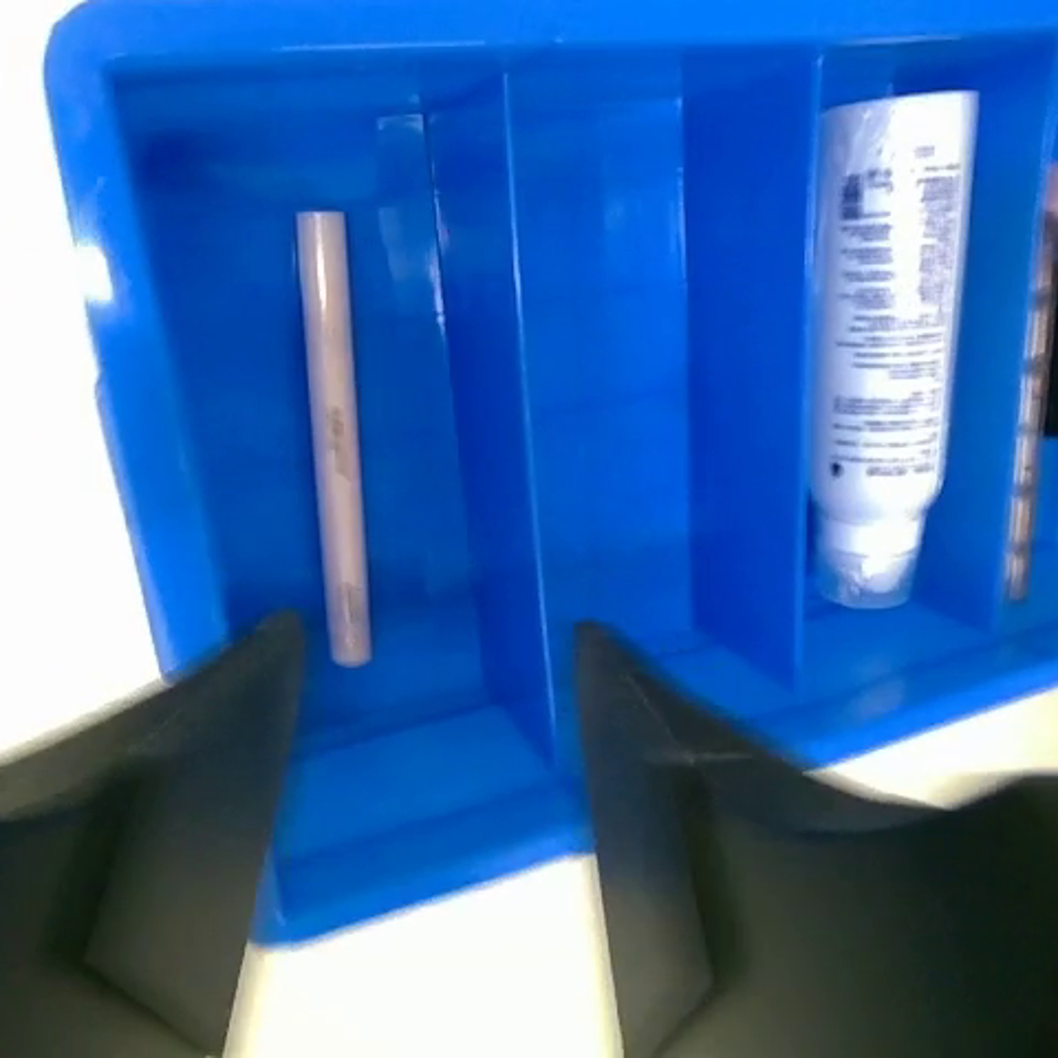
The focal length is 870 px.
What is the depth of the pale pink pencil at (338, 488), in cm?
25.1
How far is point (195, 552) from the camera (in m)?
0.169
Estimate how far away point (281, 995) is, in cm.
30.9
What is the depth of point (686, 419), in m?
0.290
